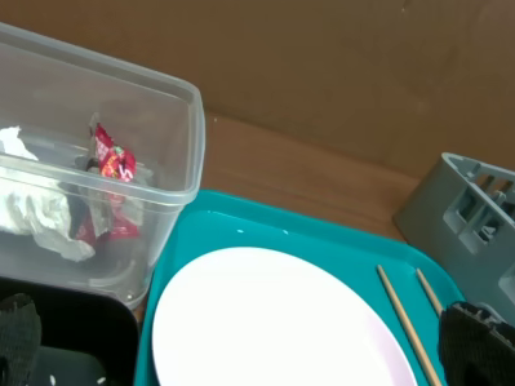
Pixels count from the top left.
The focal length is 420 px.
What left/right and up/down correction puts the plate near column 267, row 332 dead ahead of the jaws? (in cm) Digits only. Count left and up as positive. (-1.9, -16.5)
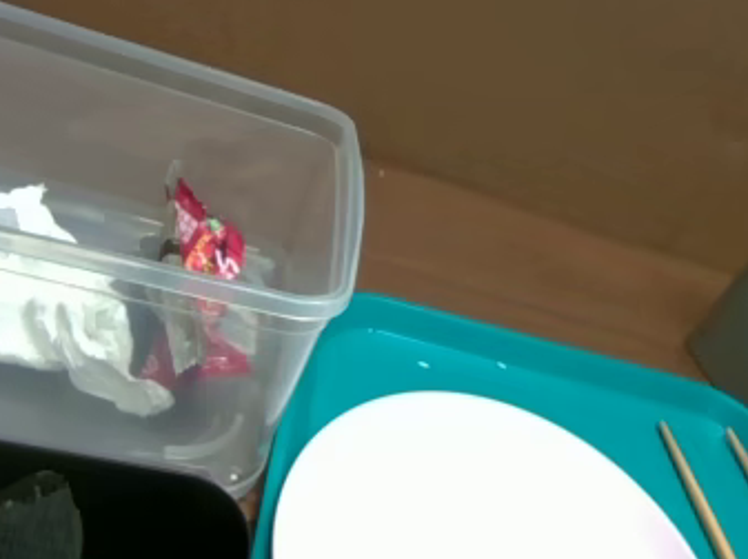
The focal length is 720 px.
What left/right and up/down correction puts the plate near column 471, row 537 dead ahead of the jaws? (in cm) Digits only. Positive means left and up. (-1.9, -16.5)
